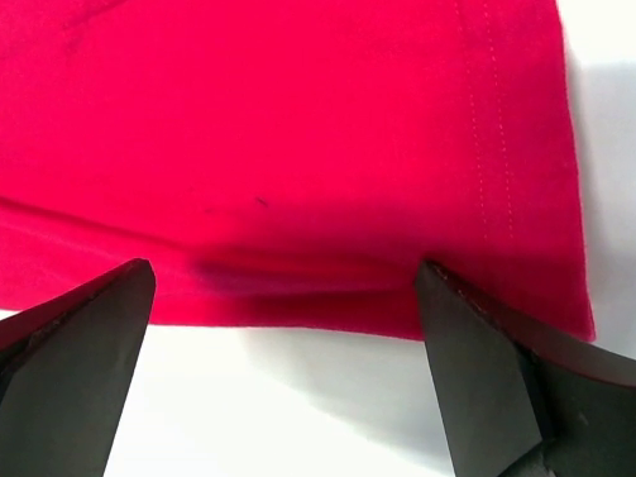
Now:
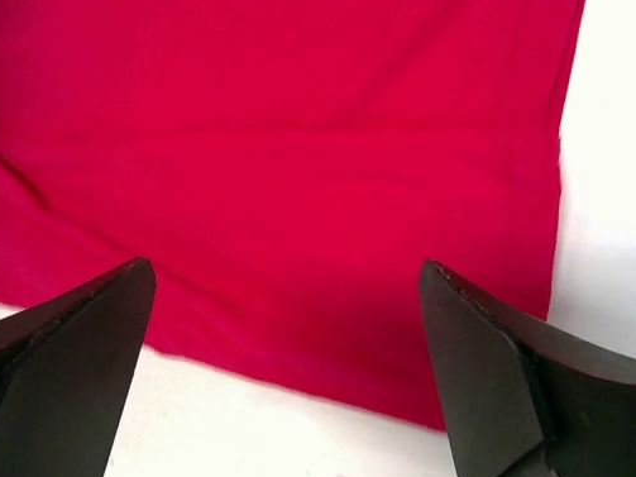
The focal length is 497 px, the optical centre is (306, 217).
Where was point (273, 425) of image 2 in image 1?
[214, 465]
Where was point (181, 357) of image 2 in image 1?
hidden
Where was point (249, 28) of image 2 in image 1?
out of view
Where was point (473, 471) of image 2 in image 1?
on the gripper
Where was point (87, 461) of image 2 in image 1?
on the gripper
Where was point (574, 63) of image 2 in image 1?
out of view
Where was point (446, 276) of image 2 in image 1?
on the gripper
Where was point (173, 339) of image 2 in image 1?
hidden
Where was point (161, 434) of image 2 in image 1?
hidden
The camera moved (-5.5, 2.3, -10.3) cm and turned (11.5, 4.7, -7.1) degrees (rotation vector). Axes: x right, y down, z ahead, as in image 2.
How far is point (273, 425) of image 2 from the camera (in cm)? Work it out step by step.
Match in image 1: (214, 465)
Lens distortion: small
Without the rotation = (214, 465) rotated by (-11.5, -4.7, 7.1) degrees = (114, 594)
Parallax in y = 594 - 425 = 169 px
Pixels from centre = 594 - 217 = 377 px
Depth = (focal length * move down - pixels from centre * move ahead) / parallax = (497 * 2.3 - 377 * (-10.3)) / 169 = (1143.1 - (-3883.1)) / 169 = 5026.2 / 169 = 29.7 cm
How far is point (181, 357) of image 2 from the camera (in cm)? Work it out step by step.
Match in image 1: hidden, so can't triangulate
Estimated depth ≈ 31.5 cm
